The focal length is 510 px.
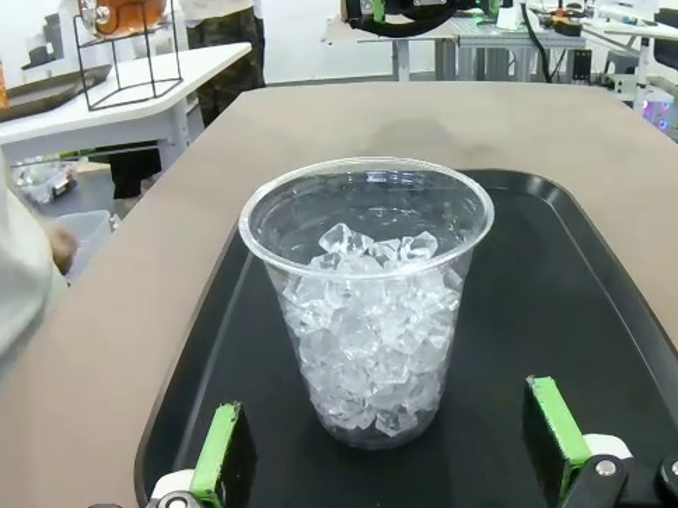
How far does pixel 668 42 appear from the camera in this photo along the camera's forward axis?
2449mm

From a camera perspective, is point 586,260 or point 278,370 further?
point 586,260

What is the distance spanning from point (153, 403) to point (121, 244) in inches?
7.50

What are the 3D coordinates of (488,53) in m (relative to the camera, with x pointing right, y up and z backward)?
(0.668, 0.914, -2.119)

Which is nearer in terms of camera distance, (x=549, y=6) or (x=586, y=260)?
(x=586, y=260)

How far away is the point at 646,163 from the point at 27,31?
406.5cm

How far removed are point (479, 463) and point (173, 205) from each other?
1.163ft

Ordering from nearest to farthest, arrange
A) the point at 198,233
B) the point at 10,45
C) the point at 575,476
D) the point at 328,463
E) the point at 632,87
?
the point at 575,476 < the point at 328,463 < the point at 198,233 < the point at 632,87 < the point at 10,45

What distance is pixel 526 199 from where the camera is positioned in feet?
1.332

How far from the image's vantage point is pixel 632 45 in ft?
7.500

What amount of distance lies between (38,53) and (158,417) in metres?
3.663

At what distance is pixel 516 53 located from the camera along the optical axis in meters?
2.070

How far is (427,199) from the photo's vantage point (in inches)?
8.44

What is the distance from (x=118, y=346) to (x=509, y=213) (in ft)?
1.001

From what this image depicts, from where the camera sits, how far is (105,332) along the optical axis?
0.306m

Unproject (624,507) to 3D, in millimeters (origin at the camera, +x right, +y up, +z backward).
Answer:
(59, -55, -86)

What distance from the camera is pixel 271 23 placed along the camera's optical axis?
364.7 centimetres

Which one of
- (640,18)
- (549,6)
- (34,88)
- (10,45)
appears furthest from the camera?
(10,45)

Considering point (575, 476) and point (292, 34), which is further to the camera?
point (292, 34)

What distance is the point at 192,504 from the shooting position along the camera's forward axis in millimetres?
99

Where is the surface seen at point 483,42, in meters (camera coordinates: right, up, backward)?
(0.621, 0.924, -2.020)

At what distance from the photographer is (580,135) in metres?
0.536

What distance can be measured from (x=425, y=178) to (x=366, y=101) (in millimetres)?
499
